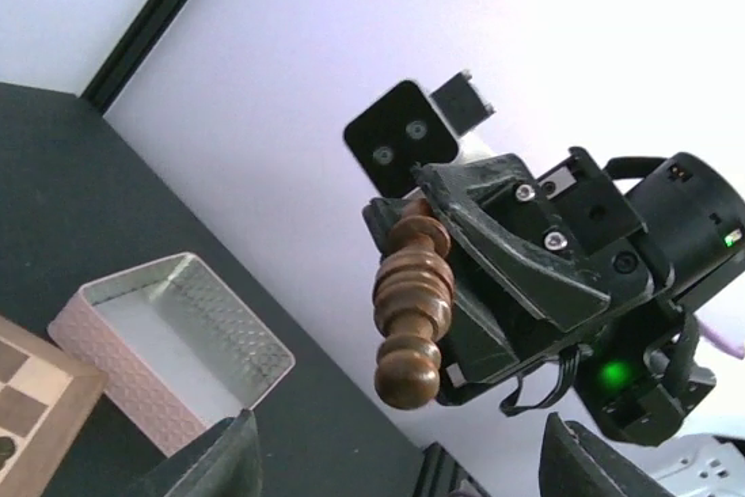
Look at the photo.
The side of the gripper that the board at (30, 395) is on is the left.
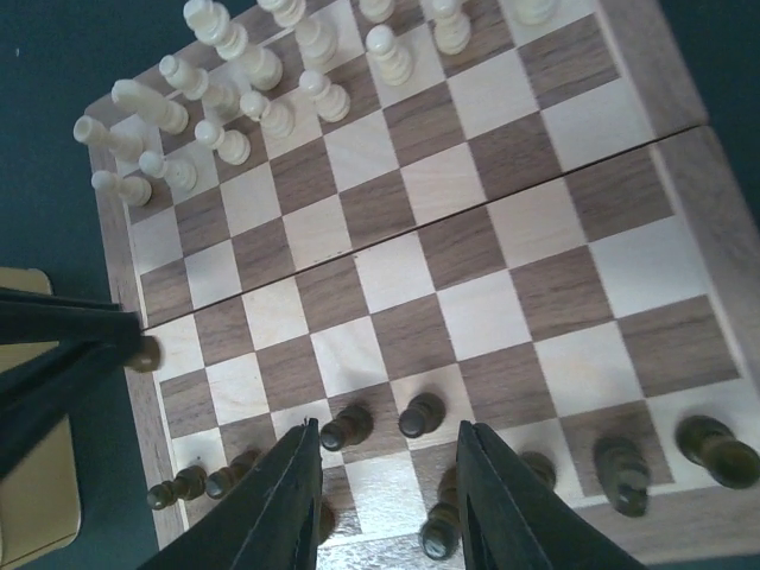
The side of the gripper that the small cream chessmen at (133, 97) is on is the left.
